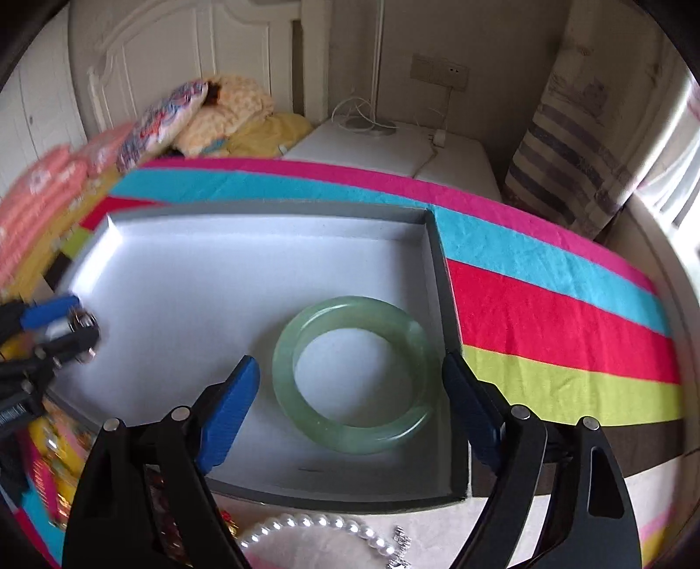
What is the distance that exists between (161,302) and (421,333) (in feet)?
0.557

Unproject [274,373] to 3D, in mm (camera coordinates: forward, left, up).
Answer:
(117, 36, -38)

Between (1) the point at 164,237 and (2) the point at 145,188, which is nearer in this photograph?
(1) the point at 164,237

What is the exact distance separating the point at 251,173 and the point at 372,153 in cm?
41.4

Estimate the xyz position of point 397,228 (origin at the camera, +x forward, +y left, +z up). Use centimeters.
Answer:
(18.4, -3.2, 4.3)

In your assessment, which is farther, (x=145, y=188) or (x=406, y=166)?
(x=406, y=166)

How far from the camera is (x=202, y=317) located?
15.1 cm

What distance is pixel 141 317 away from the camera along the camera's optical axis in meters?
0.147

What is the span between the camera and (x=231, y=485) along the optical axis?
0.311 feet

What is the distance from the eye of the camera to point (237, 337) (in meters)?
0.144

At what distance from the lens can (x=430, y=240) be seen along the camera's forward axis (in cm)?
16.9

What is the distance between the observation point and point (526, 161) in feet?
1.568

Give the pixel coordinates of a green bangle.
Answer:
(357, 376)

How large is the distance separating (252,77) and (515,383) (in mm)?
1062

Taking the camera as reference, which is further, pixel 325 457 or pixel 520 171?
pixel 520 171

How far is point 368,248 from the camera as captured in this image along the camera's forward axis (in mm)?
187

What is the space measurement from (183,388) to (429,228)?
18.0cm

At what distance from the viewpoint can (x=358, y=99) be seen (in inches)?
26.87
